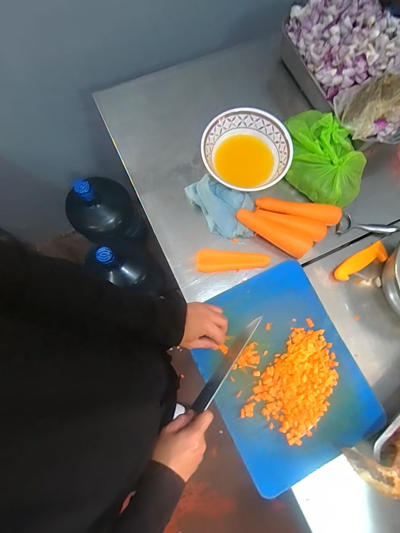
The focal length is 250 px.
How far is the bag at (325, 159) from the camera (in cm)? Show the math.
Opposite edges: (326, 113), (327, 204)
Actual span ~ 20.7 cm
Apparent span = sqrt((327 - 326)**2 + (204 - 113)**2) = 91 px
Depth = focal length * actual span / apparent span = 250 * 20.7 / 91 = 56.9 cm
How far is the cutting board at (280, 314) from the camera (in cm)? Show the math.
Opposite edges: (227, 290), (326, 464)
Actual span ~ 41.4 cm
Apparent span = sqrt((326 - 227)**2 + (464 - 290)**2) = 200 px
Depth = focal length * actual span / apparent span = 250 * 41.4 / 200 = 51.8 cm
